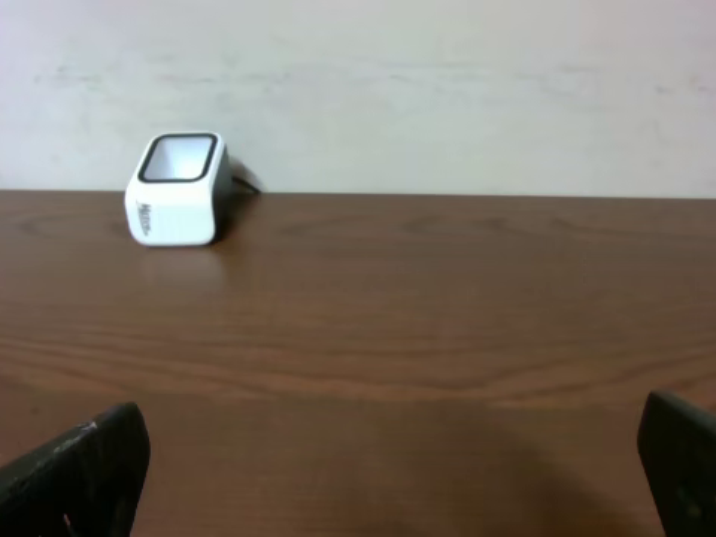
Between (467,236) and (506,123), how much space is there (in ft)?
0.508

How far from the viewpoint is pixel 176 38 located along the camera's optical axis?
54.2cm

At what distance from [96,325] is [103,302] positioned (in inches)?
1.39

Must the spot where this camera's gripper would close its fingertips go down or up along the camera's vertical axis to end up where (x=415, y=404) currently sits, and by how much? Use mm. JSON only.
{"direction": "down", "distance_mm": 54}

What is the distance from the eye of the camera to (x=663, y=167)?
0.564m

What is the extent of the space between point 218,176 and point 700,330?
462 millimetres

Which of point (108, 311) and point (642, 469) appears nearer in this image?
point (642, 469)

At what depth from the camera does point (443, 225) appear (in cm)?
53.1

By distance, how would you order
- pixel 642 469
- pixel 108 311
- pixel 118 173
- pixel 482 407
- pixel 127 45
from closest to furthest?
pixel 642 469
pixel 482 407
pixel 108 311
pixel 127 45
pixel 118 173

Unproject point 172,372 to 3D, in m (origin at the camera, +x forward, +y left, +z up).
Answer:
(0.351, 0.131, -0.074)

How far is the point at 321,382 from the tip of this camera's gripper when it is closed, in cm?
24.5

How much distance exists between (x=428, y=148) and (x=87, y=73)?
1.334 ft

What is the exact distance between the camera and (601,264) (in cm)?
44.9

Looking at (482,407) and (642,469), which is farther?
(482,407)

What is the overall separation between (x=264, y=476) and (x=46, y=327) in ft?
0.808

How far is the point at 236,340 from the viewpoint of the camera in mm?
379

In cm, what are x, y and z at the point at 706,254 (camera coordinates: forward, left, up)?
(46.2, -34.9, 1.4)

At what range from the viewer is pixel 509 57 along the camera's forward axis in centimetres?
51.8

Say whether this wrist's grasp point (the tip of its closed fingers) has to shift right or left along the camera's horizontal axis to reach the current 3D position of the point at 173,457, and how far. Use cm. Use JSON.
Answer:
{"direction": "left", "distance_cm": 11.2}

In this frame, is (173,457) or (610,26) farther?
(610,26)

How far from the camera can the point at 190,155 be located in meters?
0.523

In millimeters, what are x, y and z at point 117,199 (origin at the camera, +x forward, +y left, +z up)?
(627, 304, 88)

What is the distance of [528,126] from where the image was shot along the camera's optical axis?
1.817 ft

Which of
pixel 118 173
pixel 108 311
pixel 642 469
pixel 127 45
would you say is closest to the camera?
pixel 642 469

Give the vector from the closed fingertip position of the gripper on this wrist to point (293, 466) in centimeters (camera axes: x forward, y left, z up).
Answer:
(18.5, 4.2, -7.9)

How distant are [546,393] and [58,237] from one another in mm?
515

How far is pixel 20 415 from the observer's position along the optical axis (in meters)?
0.323
